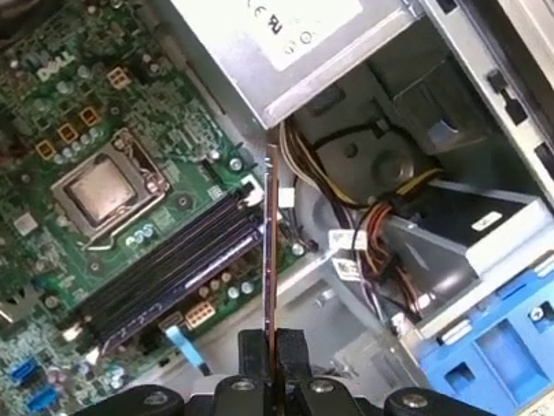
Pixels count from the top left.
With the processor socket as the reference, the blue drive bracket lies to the right in the picture.
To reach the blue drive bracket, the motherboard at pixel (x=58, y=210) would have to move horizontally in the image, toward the right.
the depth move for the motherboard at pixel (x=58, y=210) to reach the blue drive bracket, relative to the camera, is closer
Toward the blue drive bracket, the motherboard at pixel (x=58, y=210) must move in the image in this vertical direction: down.
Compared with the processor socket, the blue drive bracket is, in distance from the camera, closer.
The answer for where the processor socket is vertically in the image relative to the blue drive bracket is up.
